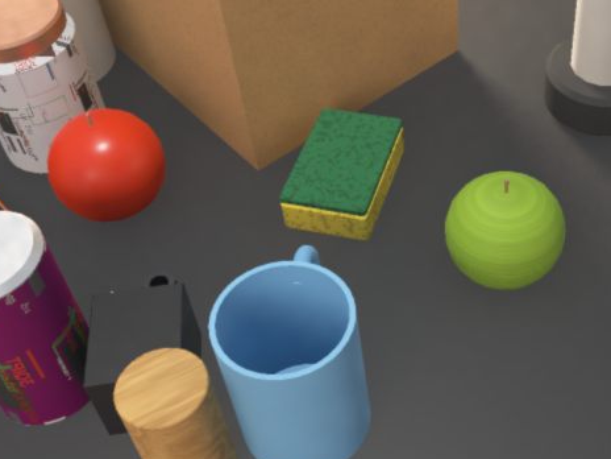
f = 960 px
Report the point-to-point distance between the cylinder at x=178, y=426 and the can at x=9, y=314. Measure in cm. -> 10.9cm
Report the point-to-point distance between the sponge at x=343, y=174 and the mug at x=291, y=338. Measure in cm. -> 13.7cm
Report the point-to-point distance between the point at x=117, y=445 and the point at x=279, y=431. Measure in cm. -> 11.6cm
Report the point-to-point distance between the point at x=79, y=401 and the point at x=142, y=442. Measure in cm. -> 10.6cm
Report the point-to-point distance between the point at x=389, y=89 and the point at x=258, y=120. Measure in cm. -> 12.4cm
